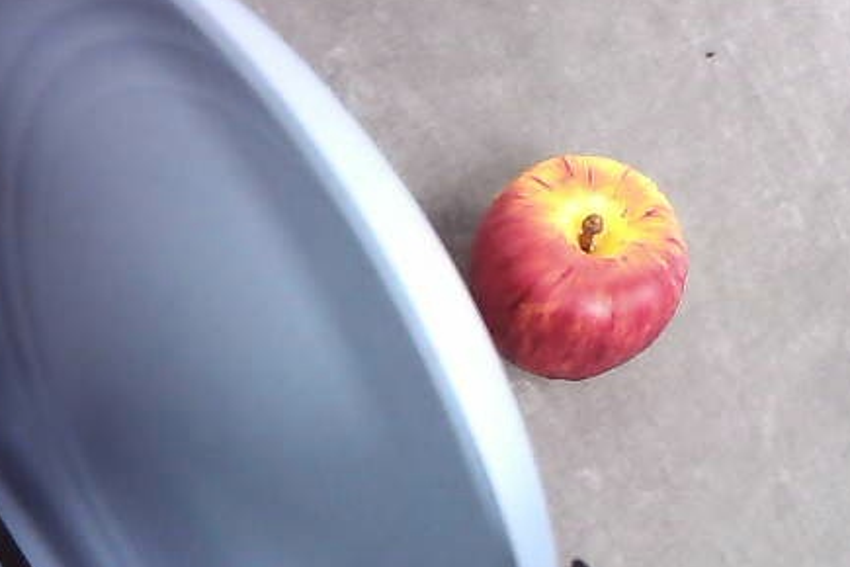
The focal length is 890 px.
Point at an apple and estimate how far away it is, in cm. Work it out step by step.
Pixel: (579, 264)
Endpoints: (530, 169), (625, 360)
Apparent size = sqrt((625 - 530)^2 + (360 - 169)^2) = 213 px
True size ≈ 7.3 cm
Depth = focal length * true size / apparent size = 890 * 7.3 / 213 = 30.5 cm
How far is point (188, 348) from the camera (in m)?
0.16
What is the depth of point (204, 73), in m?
0.13
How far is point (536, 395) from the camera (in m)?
0.34
